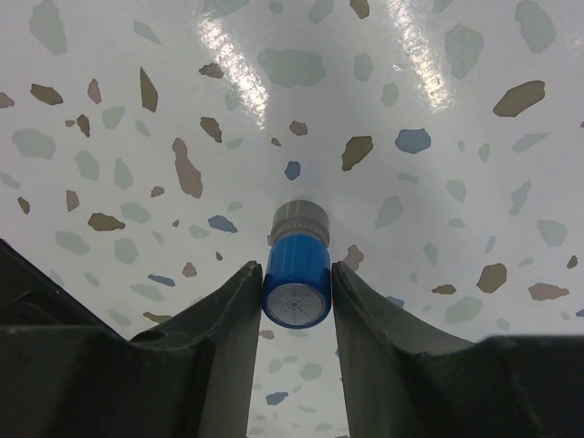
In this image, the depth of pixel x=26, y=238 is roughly 205 mm.
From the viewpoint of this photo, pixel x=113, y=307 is 230 mm away.
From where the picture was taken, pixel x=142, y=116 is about 163 mm away.
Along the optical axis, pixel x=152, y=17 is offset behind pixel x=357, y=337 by 56 mm.
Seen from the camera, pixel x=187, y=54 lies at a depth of 149 mm.
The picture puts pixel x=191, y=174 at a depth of 177 mm.
